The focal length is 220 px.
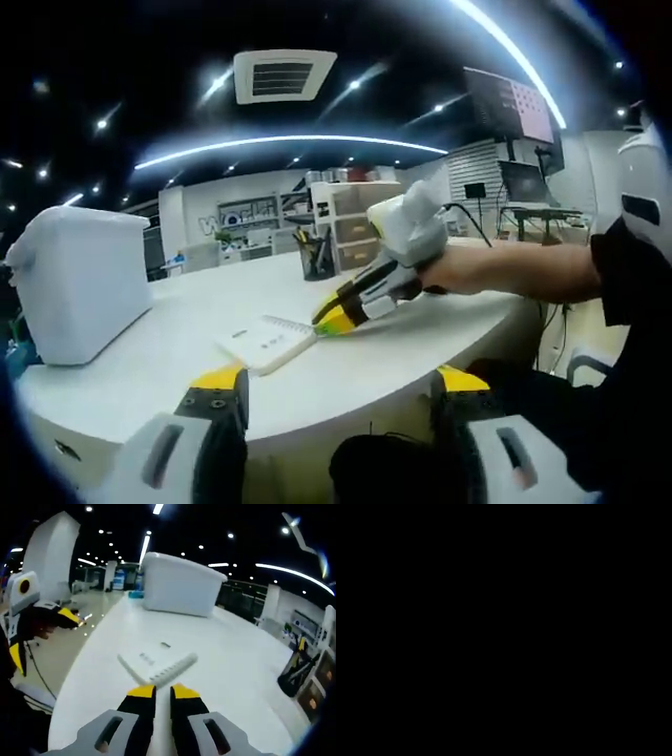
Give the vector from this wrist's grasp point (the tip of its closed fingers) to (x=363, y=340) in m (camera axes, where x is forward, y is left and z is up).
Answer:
(0.114, -0.029, -0.032)

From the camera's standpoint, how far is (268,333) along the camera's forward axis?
0.252 m

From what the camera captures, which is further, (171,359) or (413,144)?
(413,144)

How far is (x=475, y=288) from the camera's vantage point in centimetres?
23.1

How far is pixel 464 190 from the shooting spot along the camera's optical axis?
4431 millimetres

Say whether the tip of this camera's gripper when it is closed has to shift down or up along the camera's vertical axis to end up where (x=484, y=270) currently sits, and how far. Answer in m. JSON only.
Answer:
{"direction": "up", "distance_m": 0.046}

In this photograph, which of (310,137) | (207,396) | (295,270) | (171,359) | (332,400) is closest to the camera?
(207,396)

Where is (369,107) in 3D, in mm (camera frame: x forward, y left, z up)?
(2839, -472, 2554)

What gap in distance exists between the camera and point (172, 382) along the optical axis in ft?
0.539

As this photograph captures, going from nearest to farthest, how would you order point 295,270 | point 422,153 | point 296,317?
point 296,317 < point 295,270 < point 422,153

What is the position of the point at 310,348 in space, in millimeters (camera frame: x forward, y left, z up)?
(236, 33, -91)

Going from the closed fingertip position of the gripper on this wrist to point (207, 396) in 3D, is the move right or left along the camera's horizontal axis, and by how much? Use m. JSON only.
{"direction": "left", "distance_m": 0.051}

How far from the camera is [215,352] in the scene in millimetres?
230

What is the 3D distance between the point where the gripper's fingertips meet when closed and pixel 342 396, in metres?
0.060

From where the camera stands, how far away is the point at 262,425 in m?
0.125

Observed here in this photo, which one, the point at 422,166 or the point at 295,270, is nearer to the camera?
the point at 295,270

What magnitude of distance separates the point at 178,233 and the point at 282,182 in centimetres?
293.6

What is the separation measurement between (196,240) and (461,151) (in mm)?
6738

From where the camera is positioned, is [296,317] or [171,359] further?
[296,317]

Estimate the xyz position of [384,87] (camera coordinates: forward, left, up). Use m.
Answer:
(2.320, -0.624, 2.524)

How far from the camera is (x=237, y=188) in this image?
15.975ft

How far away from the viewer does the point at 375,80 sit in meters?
2.146

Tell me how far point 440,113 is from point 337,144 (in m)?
2.329

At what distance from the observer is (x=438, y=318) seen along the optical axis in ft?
0.840

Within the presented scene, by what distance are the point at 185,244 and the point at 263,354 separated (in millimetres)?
5421

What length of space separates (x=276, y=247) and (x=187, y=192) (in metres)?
4.105

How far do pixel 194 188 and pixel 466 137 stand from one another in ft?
21.583
